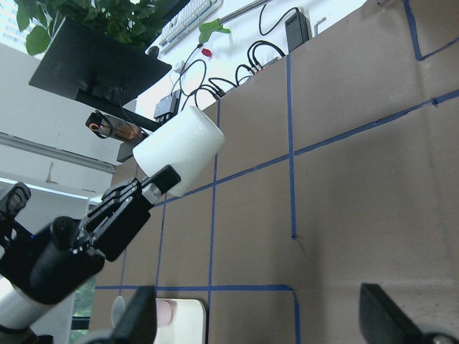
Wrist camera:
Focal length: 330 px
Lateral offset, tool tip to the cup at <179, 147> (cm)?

It's 7.5 cm left.

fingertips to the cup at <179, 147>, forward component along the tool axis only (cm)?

25.2 cm in the pointing direction.

